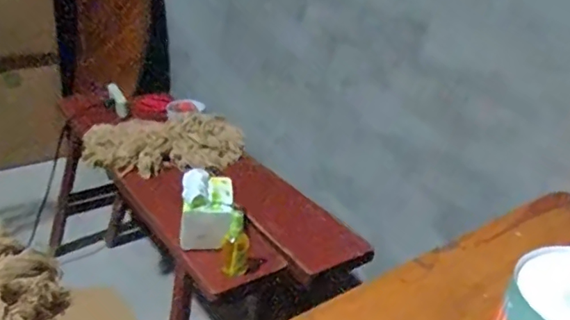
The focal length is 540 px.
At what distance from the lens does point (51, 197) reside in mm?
1759

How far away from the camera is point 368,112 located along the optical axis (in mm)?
1314

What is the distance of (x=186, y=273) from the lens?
40.85 inches

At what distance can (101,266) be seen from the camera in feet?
6.150

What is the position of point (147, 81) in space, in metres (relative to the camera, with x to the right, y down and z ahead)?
(-0.455, -0.261, 1.812)

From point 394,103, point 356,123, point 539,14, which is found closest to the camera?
point 539,14

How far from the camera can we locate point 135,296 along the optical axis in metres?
1.874

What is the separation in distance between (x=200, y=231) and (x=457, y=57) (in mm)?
596

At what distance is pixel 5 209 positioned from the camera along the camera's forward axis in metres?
1.813

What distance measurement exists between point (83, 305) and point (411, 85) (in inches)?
30.72

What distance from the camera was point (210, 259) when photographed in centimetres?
102.0

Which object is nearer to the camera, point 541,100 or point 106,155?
point 541,100

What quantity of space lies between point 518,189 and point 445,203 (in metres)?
0.170

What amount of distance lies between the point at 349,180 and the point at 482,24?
541 mm

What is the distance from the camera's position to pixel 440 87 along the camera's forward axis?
3.613ft

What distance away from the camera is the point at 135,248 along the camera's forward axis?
1.883 meters

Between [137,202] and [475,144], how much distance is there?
837mm

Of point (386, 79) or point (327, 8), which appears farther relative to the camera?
point (327, 8)

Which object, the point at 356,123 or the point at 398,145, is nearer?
the point at 398,145

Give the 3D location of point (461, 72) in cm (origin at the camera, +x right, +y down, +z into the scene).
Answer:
(34.2, -17.0, 105.1)

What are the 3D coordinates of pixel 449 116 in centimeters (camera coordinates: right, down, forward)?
(33.2, -8.8, 109.3)

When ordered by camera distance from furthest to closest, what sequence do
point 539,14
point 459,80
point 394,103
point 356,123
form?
point 356,123
point 394,103
point 459,80
point 539,14

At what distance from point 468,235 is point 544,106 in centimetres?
30.0
